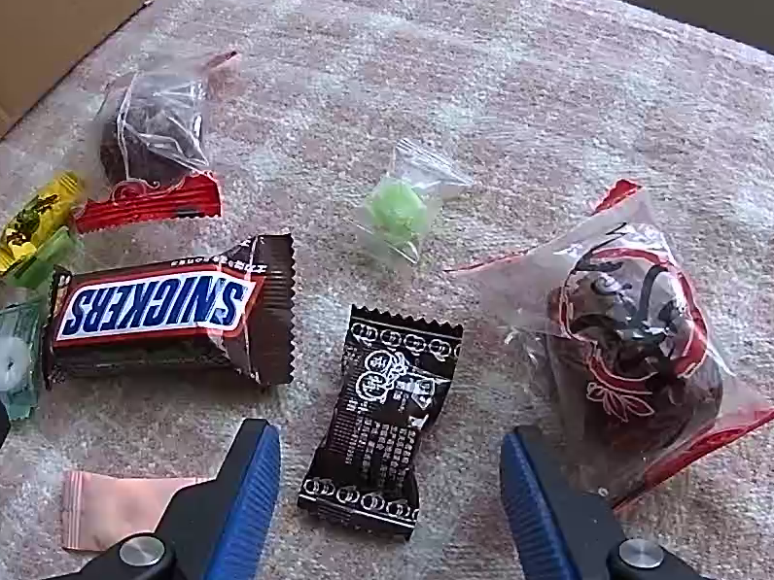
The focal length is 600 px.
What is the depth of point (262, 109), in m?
0.200
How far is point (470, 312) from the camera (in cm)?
15.1
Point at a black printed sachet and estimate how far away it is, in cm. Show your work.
Location: (384, 420)
Edge pixels: (353, 525), (405, 316)
Apparent span = √((405 − 353)² + (525 − 316)²) = 215 px
Real span ≈ 5.1 cm
Distance = focal length × real span / apparent span = 600 × 5.1 / 215 = 14.2 cm
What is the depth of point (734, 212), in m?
0.148
